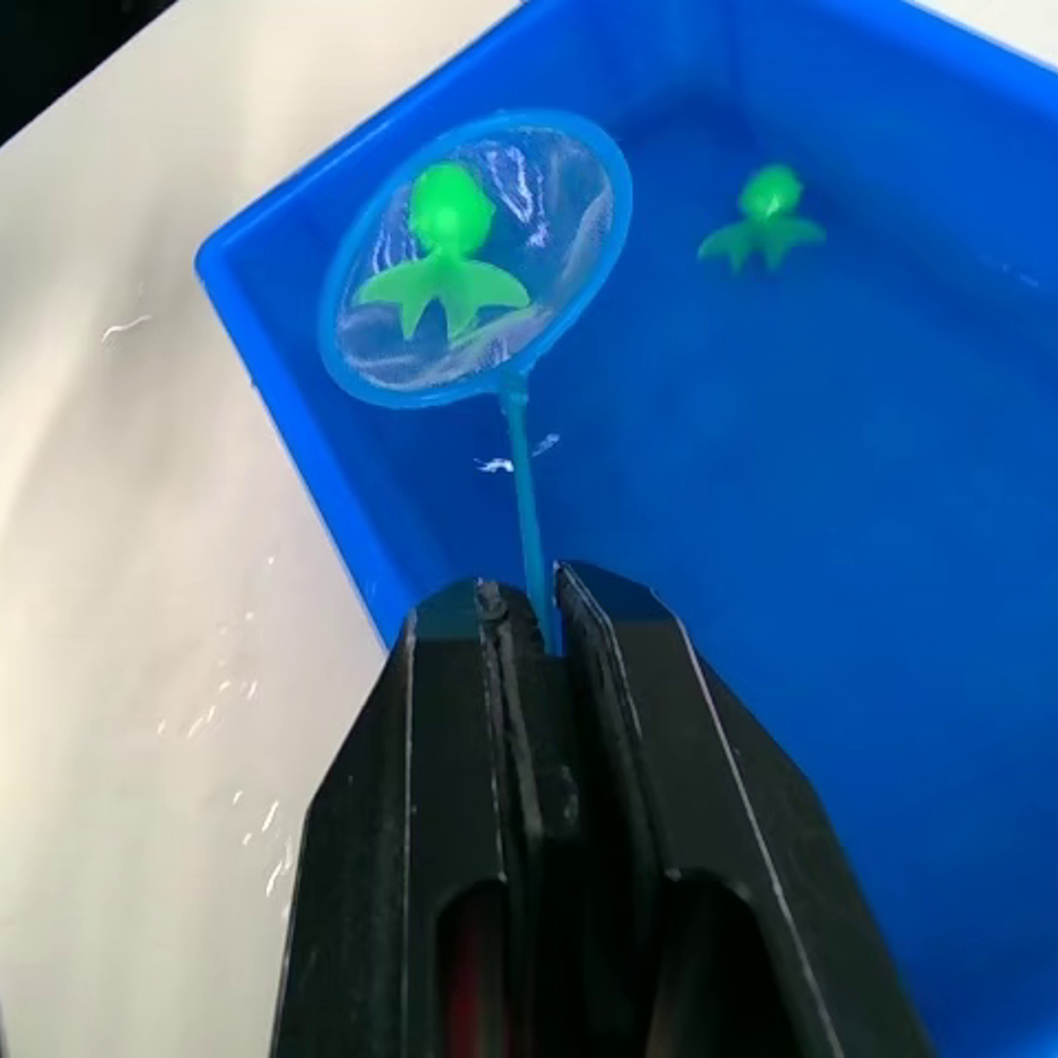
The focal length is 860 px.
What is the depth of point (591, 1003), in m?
0.062
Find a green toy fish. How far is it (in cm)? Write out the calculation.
Pixel: (452, 214)
Edge pixels: (358, 290), (491, 231)
Size in pixels = √((491 - 358)² + (290 - 231)²) = 145 px
Physical size ≈ 3.2 cm
Depth = focal length · physical size / size in pixels = 860 · 3.2 / 145 = 19.0 cm
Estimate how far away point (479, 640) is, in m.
0.073
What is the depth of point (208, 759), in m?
0.287
